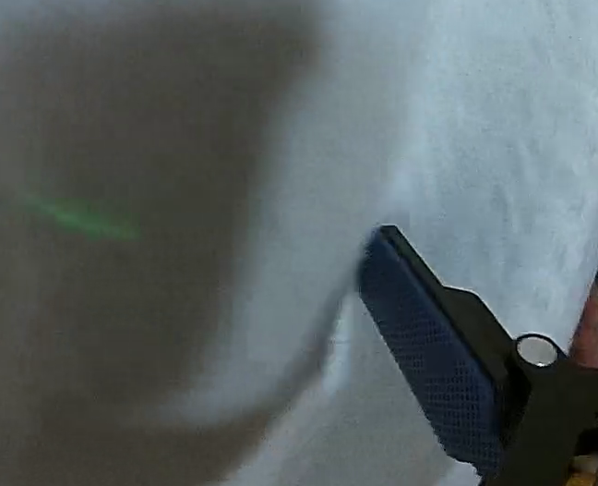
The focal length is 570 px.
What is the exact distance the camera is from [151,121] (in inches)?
3.96

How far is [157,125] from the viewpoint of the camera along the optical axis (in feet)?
0.33

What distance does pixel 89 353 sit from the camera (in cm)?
11.3

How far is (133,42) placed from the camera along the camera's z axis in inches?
3.65

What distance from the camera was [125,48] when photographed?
0.304 feet

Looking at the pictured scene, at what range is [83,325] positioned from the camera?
110 millimetres

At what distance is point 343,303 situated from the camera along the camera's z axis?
0.465 feet
